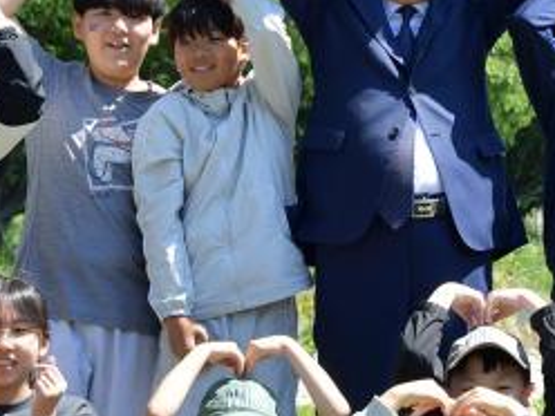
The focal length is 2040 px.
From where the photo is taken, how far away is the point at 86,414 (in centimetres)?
547

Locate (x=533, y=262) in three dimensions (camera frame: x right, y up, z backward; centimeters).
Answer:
(294, -64, -2342)

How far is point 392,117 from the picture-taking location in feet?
19.1

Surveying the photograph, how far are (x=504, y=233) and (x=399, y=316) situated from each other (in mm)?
402

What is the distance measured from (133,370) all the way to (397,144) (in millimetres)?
1054

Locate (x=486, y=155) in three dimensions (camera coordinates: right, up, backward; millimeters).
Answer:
(601, 150, -5857)

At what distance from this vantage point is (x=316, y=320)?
5.88 m

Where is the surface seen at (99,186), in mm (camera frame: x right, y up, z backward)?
(-525, 64, -6116)

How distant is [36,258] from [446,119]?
1.29 m

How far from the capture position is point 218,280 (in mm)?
5919

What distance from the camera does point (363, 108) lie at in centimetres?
584

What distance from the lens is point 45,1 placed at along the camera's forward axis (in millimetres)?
20652

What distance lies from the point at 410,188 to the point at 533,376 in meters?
0.64

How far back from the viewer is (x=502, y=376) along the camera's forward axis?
519cm

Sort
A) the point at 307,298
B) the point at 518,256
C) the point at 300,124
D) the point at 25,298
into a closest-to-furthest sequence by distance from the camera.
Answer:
the point at 25,298, the point at 307,298, the point at 300,124, the point at 518,256

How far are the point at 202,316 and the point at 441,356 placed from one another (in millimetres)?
878

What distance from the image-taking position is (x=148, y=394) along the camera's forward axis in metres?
6.13

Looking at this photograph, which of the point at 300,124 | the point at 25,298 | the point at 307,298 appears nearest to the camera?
the point at 25,298

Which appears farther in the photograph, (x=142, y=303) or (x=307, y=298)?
(x=307, y=298)

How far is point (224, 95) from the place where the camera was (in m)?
6.09

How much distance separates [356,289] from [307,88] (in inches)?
496

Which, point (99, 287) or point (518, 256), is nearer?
point (99, 287)

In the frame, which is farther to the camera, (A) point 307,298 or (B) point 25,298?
(A) point 307,298
